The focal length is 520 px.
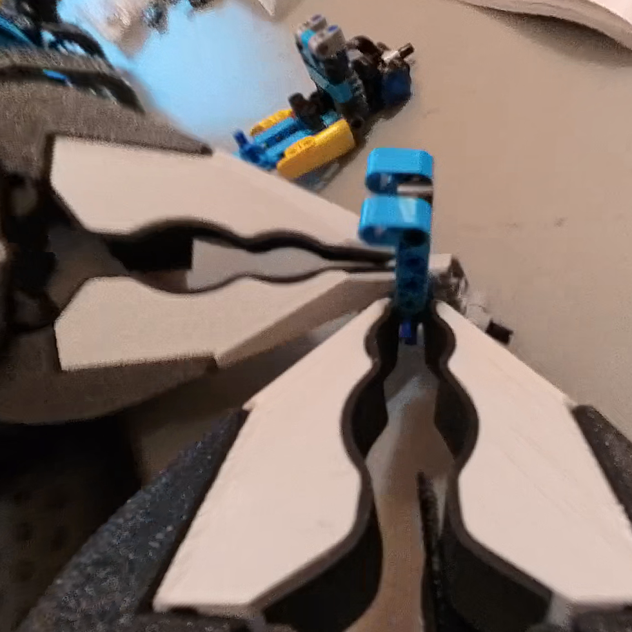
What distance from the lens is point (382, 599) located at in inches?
6.07

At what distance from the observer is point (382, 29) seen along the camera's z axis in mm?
286

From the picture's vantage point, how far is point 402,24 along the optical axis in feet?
0.911

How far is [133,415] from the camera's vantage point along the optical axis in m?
0.282

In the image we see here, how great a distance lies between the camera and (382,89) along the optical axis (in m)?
0.248

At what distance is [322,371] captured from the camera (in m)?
0.105

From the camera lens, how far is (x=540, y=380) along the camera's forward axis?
9.3cm

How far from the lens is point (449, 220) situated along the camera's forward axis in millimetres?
202
